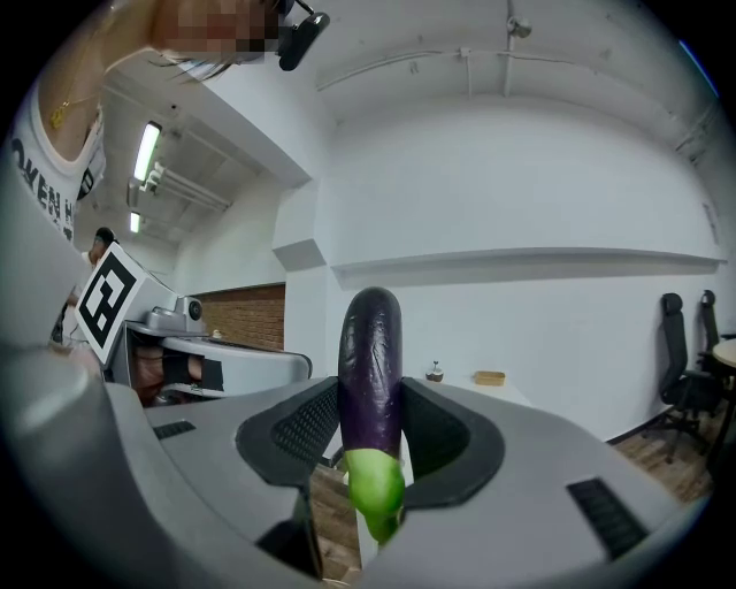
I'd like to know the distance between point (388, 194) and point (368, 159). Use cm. 46.2
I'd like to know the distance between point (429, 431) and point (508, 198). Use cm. 130.1
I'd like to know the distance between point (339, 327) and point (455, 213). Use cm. 111.2
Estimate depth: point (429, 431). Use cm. 7.3
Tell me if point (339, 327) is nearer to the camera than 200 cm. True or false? True
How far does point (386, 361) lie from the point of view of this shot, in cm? 10.3
